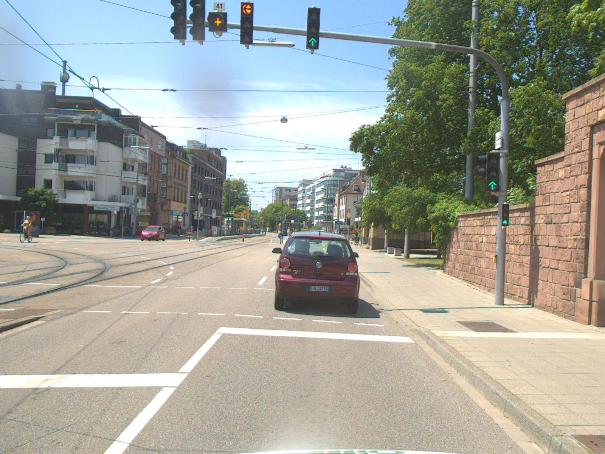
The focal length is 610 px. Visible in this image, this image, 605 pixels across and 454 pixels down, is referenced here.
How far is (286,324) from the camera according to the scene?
9846 millimetres

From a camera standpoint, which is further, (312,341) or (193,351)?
(312,341)

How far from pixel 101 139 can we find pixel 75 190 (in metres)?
8.56

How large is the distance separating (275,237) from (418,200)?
32.1 metres

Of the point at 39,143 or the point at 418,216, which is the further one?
the point at 39,143

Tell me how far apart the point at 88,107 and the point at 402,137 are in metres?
57.9

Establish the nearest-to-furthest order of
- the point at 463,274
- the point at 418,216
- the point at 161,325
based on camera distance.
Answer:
the point at 161,325
the point at 463,274
the point at 418,216

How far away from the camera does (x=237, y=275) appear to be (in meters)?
19.7

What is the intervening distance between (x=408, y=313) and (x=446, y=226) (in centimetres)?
942

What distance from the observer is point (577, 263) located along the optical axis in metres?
10.6

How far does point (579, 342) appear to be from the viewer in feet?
27.0

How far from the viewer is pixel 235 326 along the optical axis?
9338 millimetres

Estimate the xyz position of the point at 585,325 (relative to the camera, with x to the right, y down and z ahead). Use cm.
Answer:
(467, 155, 991)

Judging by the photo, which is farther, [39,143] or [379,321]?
[39,143]

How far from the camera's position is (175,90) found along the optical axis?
19539mm

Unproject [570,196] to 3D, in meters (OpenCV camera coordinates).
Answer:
(4.91, -0.54, 11.02)

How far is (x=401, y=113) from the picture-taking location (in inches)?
941

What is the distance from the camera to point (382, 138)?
80.8 ft

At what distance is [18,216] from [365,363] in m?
70.6

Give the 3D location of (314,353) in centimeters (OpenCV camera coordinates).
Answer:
(15, 152, 774)

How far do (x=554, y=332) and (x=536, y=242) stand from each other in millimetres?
4051

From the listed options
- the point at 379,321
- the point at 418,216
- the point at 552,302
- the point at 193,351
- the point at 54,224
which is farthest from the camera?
the point at 54,224

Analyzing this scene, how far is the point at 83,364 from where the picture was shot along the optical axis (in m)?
6.82
